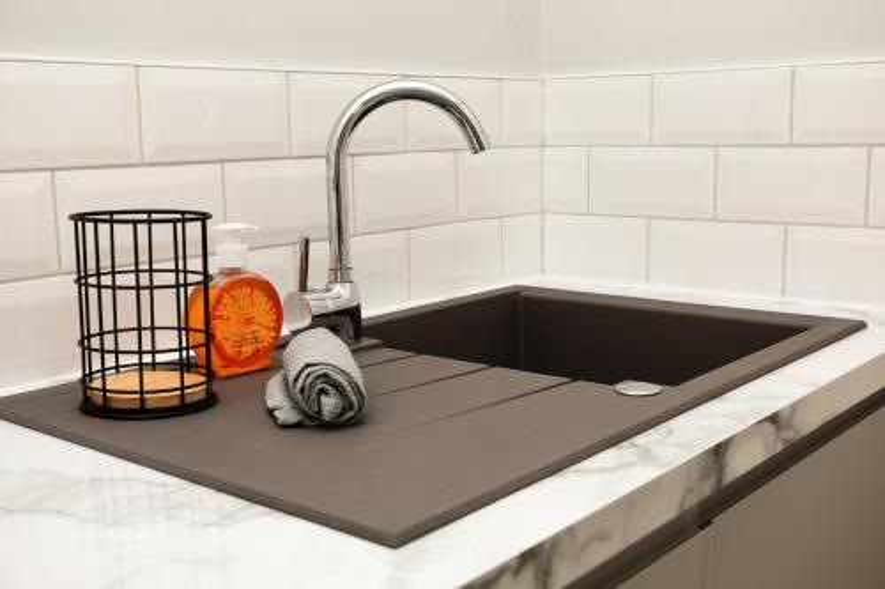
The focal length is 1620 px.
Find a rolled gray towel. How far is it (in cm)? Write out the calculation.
Position in the image: (315, 382)
Edge pixels: (289, 425), (342, 342)
Apparent size = sqrt((342 - 289)^2 + (425 - 342)^2) = 98 px
True size ≈ 9.2 cm
Depth = focal length * true size / apparent size = 1620 * 9.2 / 98 = 152.1 cm
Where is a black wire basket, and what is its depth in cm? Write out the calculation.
Position in the image: (144, 312)
Edge pixels: (138, 209), (149, 418)
Apparent size = sqrt((149 - 138)^2 + (418 - 209)^2) = 209 px
True size ≈ 21.7 cm
Depth = focal length * true size / apparent size = 1620 * 21.7 / 209 = 168.2 cm
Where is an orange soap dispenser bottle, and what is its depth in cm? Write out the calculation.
Position in the image: (236, 308)
Edge pixels: (232, 223), (239, 372)
Apparent size = sqrt((239 - 232)^2 + (372 - 223)^2) = 149 px
True size ≈ 15.5 cm
Depth = focal length * true size / apparent size = 1620 * 15.5 / 149 = 168.5 cm
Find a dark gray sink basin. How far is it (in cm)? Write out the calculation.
Position in the image: (611, 336)
Edge pixels: (367, 326), (862, 326)
Apparent size = 862 - 367 = 495 px
True size ≈ 64.2 cm
Depth = focal length * true size / apparent size = 1620 * 64.2 / 495 = 210.1 cm
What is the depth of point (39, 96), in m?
1.668
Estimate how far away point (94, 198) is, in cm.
172.9
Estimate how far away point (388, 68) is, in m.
2.086
